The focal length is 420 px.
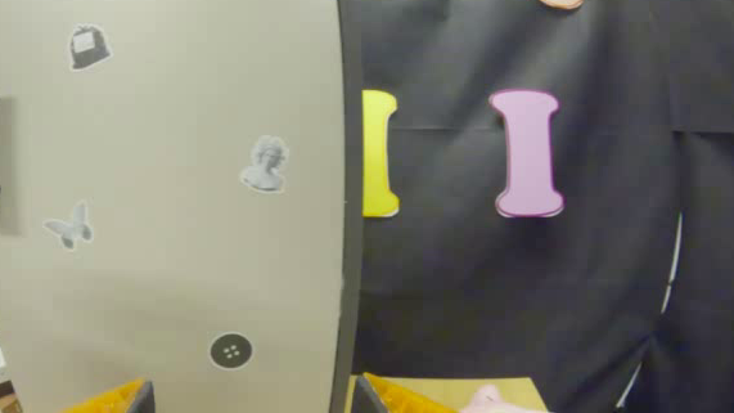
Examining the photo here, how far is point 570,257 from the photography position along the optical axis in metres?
0.812

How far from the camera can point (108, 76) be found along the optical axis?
0.825 ft

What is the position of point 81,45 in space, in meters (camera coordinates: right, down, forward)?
(-0.207, -0.148, 0.239)

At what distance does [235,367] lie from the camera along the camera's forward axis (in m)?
0.320

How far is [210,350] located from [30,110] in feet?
0.897

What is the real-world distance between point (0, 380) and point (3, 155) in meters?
0.477

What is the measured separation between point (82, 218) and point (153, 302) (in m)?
0.097

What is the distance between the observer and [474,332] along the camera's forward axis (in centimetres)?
84.0

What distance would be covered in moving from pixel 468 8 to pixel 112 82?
793 mm

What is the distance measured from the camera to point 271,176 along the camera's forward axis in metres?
0.306

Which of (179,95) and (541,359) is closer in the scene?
(179,95)

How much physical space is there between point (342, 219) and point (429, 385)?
1.963 ft

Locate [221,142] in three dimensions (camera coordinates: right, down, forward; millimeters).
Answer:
(-105, -55, 289)

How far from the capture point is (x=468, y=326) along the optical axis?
2.750 feet

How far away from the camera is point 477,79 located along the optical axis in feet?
2.643

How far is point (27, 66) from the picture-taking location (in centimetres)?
22.5

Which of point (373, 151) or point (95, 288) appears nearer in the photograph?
point (95, 288)

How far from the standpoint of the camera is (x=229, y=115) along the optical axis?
0.288m

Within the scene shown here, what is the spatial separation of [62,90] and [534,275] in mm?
868

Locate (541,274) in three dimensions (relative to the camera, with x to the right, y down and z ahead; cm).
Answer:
(38.3, 15.3, 82.0)

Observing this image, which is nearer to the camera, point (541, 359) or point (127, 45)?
point (127, 45)
